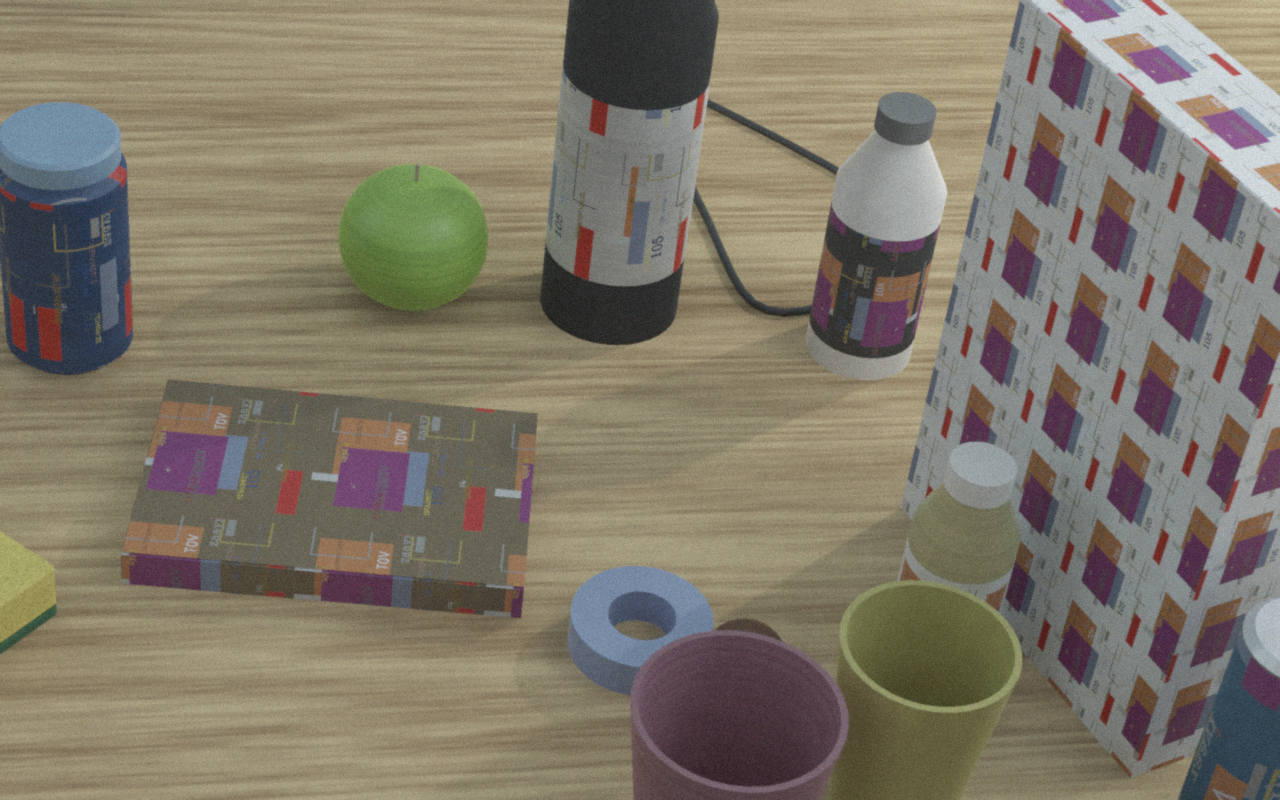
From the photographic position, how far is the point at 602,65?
46.63 inches

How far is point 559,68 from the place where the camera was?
1.502 meters

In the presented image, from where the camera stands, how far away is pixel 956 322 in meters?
1.126

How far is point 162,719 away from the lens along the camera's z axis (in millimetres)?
1050

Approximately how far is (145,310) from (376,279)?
0.414 ft

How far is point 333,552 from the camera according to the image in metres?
1.114

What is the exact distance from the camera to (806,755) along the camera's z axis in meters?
0.986

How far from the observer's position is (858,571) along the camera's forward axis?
1171mm

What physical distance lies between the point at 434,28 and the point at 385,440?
429mm

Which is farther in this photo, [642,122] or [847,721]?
[642,122]

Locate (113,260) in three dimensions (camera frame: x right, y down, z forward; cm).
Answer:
(-26.2, -6.9, 118.8)

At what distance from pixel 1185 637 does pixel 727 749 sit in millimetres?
203

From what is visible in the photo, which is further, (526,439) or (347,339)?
(347,339)

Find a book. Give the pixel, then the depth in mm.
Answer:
[334,500], 1142 mm

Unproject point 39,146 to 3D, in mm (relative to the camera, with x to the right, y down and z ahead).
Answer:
(-289, -122, 1150)

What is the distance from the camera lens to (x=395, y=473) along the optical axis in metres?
1.161

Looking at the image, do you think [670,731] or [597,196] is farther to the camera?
[597,196]

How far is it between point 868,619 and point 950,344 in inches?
6.85
